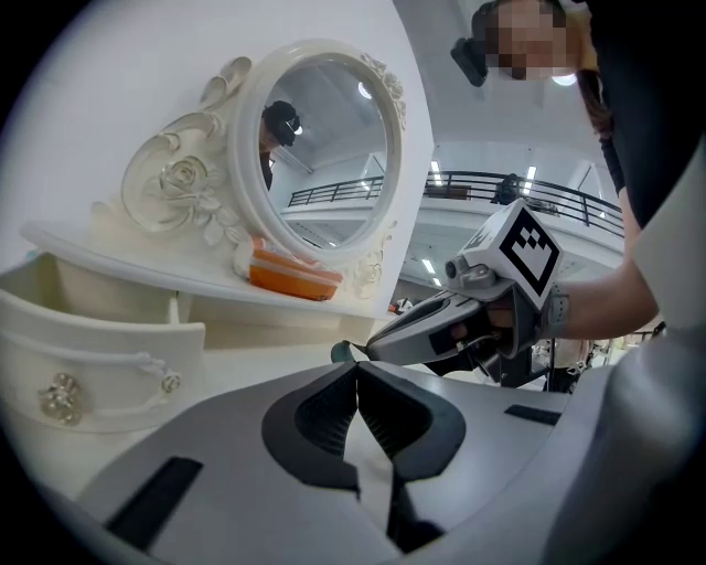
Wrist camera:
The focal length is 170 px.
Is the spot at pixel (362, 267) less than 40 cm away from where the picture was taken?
No.
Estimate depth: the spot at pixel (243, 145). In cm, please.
About 17.7 cm.
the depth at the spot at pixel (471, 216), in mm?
About 2278 mm.
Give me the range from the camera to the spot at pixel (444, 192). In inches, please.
About 109.7 in.
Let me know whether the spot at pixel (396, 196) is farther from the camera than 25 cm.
Yes.
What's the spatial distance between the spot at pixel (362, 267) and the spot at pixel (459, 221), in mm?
About 2706 mm.
